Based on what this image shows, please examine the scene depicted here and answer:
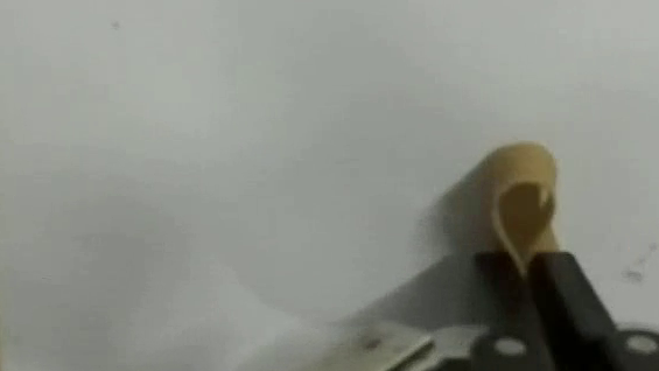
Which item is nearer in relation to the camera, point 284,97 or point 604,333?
point 604,333

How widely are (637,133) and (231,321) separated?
0.089 meters

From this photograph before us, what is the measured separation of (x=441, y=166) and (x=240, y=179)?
0.038 m

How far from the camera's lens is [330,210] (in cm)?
16.7

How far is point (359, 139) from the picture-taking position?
0.529 ft

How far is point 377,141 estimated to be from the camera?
0.530ft

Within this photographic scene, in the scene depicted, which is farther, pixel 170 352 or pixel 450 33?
pixel 170 352

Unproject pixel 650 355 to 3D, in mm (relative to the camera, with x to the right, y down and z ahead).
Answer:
(48, 26, 125)

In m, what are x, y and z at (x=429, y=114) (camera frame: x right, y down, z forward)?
(0.019, -0.013, 0.160)

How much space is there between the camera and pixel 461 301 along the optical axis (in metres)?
0.177

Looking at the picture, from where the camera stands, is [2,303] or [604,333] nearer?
[604,333]

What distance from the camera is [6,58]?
152 mm

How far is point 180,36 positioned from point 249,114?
0.018 metres

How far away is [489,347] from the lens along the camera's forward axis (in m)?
0.129

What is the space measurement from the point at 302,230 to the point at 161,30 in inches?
1.81

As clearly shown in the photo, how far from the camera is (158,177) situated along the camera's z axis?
163 millimetres

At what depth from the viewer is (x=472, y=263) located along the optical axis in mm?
173

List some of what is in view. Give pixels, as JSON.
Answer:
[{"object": "tan rubber band", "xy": [523, 166]}]
